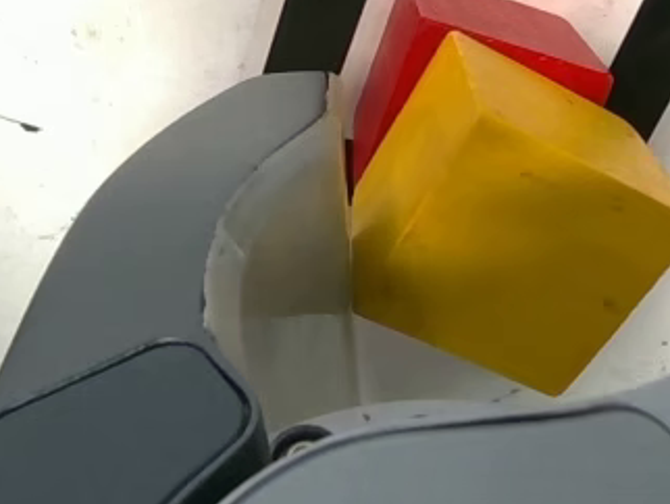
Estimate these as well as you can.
Would you say the red cube at (404, 59) is behind the yellow cube at (517, 209), depth-wise, from the camera's view? yes
Is the camera more than 200 mm away from point (639, 275)? no
I want to know how far point (417, 11) is from the camera. In millimeters, please. 155 mm
How far does point (140, 90) lie from the point of view of this shot, in millimeters? 198 mm
Work out how far point (40, 119) is from the camera's viewpoint. In millimeters, please. 203 mm
Now determine: point (36, 107) or point (539, 121), which is farther from the camera? point (36, 107)
need distance the red cube at (404, 59) to point (539, 121)
In millimeters, please. 39 mm
